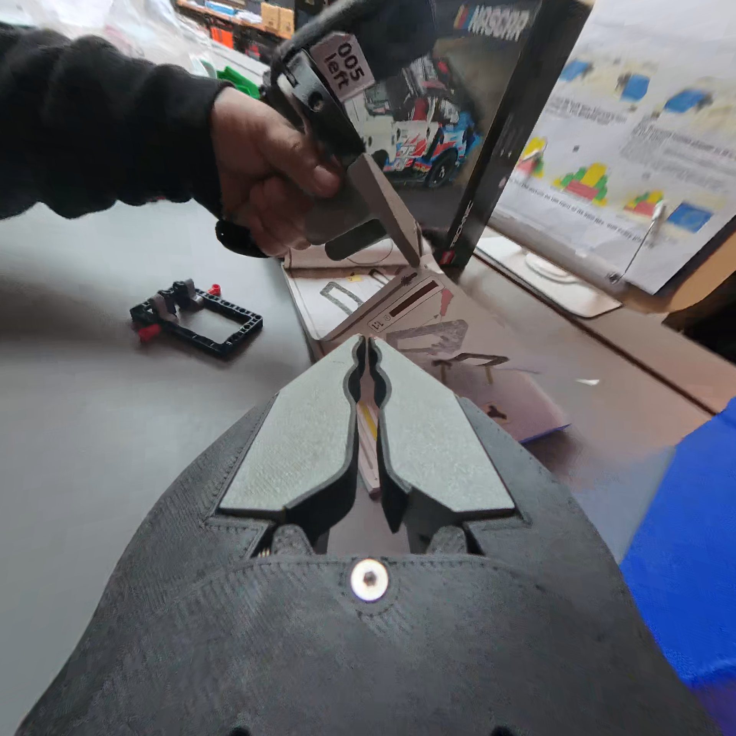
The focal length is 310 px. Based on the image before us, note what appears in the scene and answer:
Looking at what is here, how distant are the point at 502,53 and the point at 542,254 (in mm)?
210

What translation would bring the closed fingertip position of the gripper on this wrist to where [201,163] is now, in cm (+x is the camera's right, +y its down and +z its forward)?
(-11.0, -12.2, 5.2)

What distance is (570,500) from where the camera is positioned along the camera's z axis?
0.066m

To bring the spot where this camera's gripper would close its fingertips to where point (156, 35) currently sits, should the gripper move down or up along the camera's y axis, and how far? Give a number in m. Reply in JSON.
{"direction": "up", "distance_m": 0.530}

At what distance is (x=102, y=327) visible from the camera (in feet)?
0.787

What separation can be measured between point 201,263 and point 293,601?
13.91 inches

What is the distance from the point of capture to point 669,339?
443mm

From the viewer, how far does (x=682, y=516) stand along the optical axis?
0.178 meters

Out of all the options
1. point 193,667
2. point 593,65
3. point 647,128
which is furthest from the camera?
point 593,65

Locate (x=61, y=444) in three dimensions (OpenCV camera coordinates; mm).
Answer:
(-176, 44, 177)

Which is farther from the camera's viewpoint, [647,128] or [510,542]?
[647,128]

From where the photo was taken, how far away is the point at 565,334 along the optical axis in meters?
0.388

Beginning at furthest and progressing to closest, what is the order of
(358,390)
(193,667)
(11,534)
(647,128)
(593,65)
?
1. (593,65)
2. (647,128)
3. (11,534)
4. (358,390)
5. (193,667)

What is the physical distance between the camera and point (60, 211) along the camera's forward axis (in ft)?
0.725

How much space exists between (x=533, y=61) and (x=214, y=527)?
1.416 feet

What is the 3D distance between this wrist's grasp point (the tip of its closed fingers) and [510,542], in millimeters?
109

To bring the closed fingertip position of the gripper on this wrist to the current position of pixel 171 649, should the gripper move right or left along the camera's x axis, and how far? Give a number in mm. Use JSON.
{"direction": "left", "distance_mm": 27}

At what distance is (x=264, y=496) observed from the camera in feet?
0.219

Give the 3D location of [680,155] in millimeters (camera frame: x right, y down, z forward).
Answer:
(340, -231, 336)

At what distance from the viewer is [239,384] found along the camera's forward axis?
0.232 metres

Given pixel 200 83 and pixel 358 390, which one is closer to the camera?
pixel 358 390

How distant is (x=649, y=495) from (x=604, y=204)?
0.328 m

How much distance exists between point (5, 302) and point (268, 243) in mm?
208

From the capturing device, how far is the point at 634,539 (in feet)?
0.690

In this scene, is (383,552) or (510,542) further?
(383,552)

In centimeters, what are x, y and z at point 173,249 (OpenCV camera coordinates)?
(-20.7, -12.6, 33.0)

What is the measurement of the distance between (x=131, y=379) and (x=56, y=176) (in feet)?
0.451
